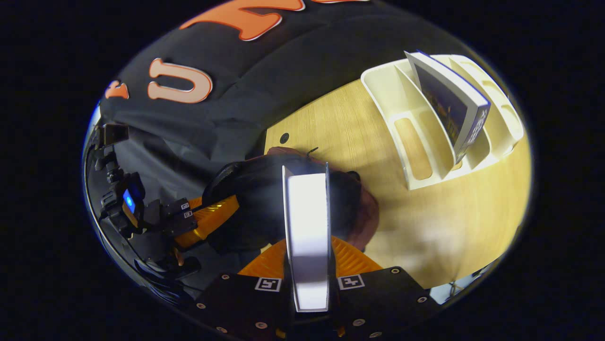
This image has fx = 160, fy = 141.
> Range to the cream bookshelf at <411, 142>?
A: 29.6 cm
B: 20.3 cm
A: 29.6 cm
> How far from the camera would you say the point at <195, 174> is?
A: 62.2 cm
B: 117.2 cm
A: 62.2 cm
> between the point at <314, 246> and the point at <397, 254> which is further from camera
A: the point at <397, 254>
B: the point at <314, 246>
A: the point at <397, 254>
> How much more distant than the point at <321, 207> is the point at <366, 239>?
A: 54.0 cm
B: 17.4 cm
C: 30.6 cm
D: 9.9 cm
B: 17.4 cm
